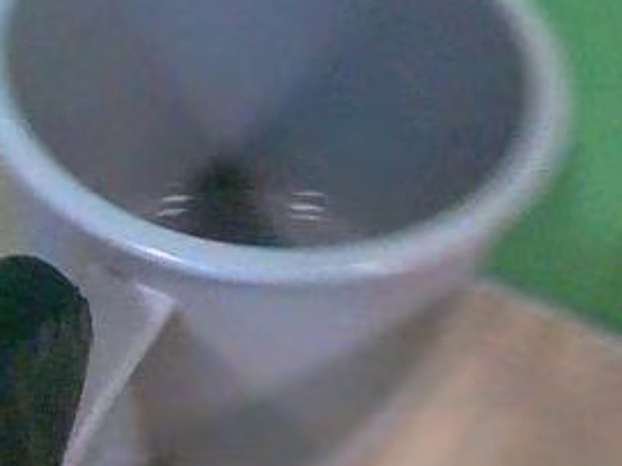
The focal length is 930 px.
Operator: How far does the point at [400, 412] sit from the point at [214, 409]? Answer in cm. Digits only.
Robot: 6.0
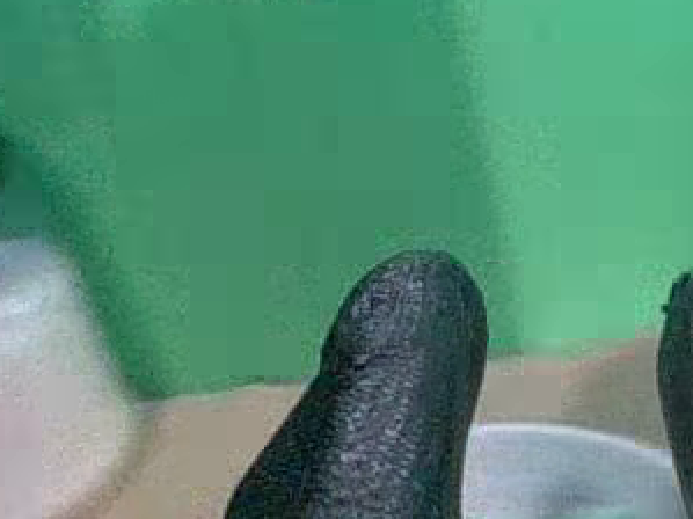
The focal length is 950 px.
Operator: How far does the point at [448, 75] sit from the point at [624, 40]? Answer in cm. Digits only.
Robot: 7.2
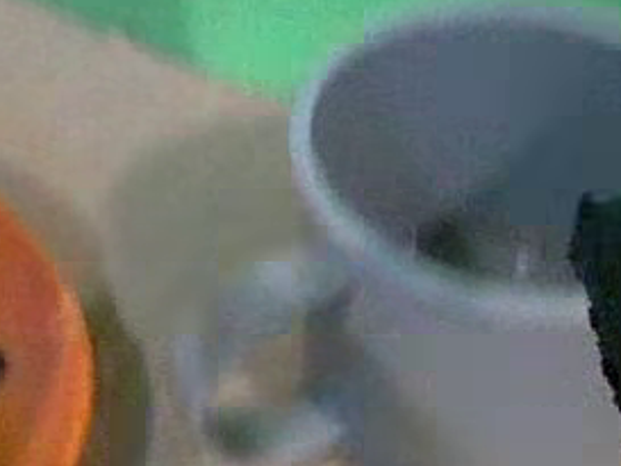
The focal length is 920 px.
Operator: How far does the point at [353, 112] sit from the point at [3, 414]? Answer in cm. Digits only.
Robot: 10.9
